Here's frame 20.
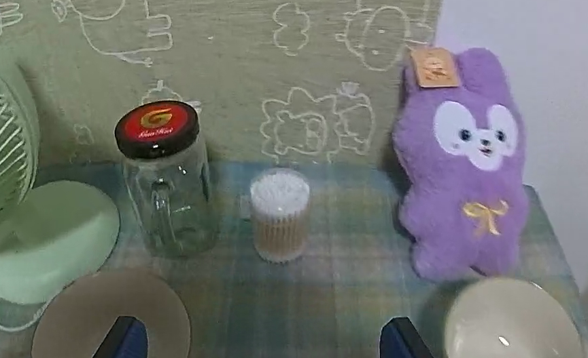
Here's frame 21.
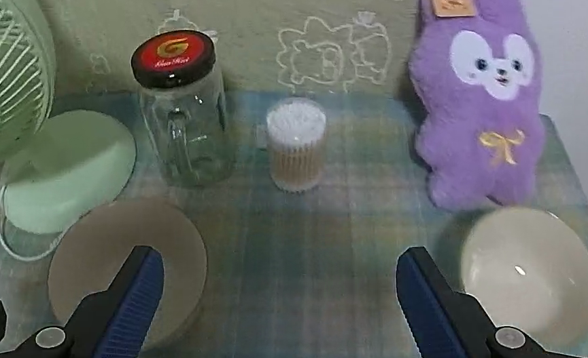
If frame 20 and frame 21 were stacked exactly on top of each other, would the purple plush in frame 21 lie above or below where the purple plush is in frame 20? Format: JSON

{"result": "above"}

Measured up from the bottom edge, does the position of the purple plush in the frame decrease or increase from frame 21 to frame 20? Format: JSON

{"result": "decrease"}

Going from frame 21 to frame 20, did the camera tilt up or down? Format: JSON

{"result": "up"}

